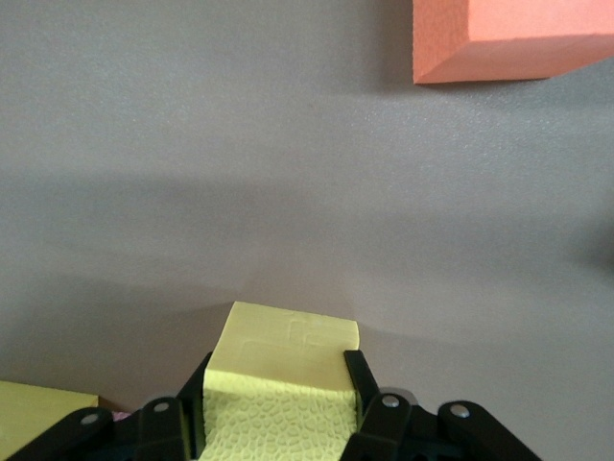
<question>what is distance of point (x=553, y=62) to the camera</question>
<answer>134 millimetres</answer>
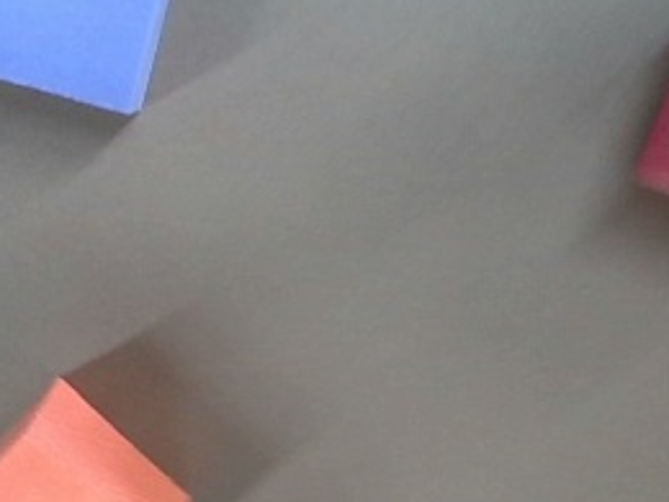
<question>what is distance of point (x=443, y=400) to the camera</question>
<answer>337 millimetres</answer>
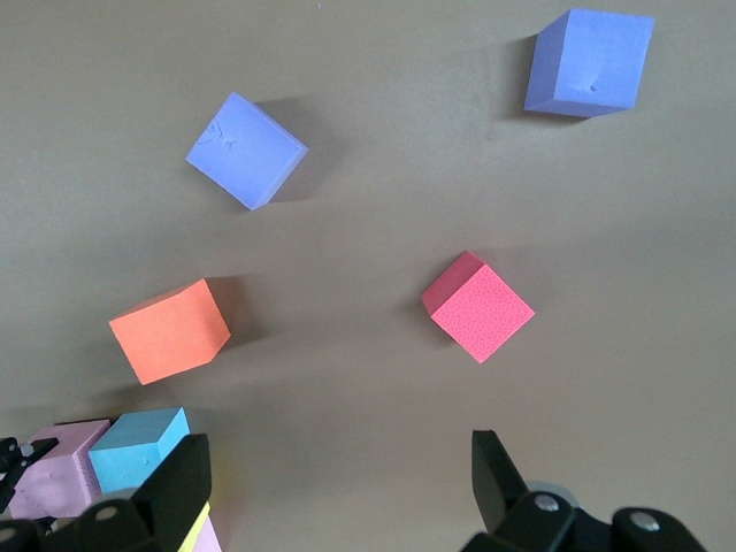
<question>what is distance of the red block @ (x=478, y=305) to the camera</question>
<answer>351 millimetres</answer>
